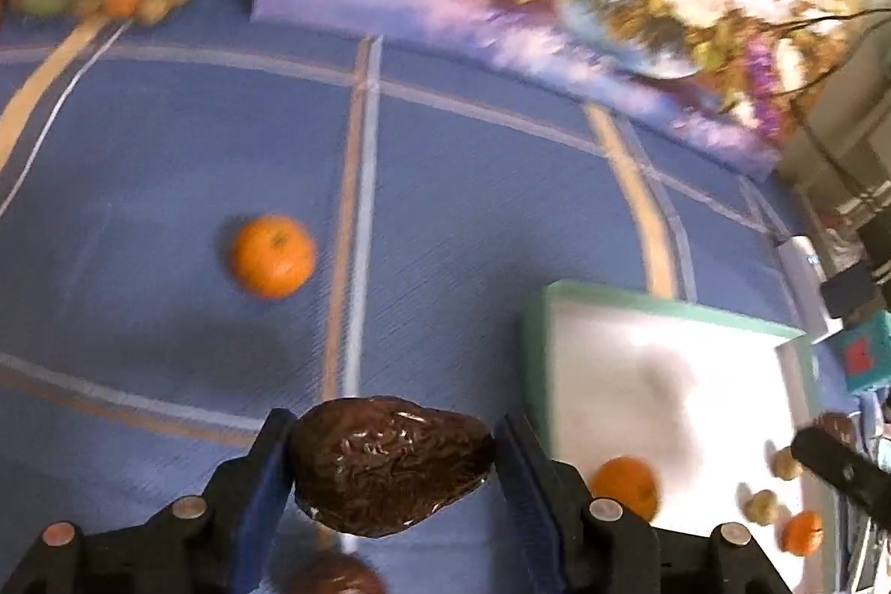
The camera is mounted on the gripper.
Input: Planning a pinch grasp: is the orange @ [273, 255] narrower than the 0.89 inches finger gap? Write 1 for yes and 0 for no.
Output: 0
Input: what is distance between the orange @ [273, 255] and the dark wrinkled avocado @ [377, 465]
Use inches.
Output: 4.5
